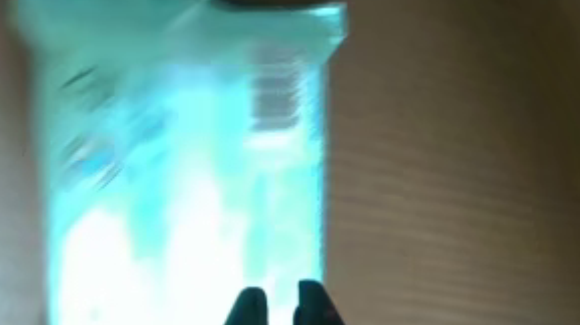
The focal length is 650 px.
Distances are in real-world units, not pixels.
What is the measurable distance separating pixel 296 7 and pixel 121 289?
0.09 meters

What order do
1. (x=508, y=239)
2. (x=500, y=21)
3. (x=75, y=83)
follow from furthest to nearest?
(x=508, y=239) > (x=500, y=21) > (x=75, y=83)

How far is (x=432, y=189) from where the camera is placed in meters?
0.22

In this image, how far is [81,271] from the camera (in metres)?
0.17

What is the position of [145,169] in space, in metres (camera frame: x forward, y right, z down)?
(0.174, -0.039, 0.002)

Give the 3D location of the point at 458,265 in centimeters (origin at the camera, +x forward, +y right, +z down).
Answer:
(23.6, 5.9, 3.6)

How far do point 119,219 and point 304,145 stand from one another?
57mm

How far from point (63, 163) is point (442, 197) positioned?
12.6cm

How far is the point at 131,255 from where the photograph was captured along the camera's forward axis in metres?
0.18

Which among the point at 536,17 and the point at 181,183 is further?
the point at 536,17

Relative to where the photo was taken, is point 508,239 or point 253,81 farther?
point 508,239

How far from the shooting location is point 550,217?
0.824 ft

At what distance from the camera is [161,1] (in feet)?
0.56

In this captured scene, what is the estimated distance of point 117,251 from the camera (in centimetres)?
17.7

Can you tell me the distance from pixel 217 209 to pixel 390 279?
71 mm

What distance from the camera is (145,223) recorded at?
6.99 inches

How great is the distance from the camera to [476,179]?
0.761 feet

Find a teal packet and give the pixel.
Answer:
(175, 165)
